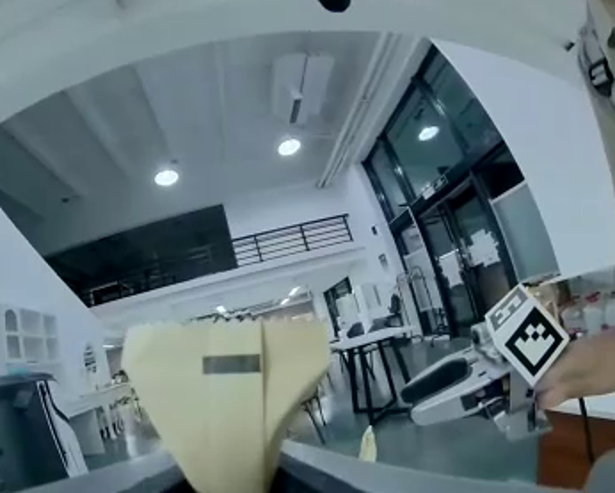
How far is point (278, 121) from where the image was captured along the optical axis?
267.38 inches

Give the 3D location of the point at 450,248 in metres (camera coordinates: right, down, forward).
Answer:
(2.724, -0.044, 5.153)

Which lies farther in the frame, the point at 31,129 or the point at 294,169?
the point at 294,169

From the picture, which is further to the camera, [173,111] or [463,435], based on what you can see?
[173,111]

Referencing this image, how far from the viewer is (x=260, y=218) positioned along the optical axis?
7498mm

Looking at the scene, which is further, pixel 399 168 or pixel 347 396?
pixel 399 168

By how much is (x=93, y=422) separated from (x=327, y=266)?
624.7 cm

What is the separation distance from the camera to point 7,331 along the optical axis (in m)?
1.51

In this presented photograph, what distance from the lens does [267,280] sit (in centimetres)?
675.3

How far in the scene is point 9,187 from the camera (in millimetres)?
4188

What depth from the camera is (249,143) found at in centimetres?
714.2

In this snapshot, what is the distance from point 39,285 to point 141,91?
447.8cm

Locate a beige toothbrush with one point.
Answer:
(231, 408)

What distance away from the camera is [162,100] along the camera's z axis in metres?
5.11

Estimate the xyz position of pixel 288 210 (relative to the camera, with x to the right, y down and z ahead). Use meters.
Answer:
(-0.506, -1.012, 7.755)

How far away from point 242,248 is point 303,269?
1719 mm

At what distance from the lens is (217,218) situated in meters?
7.72

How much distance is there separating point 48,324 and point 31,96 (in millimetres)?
2902
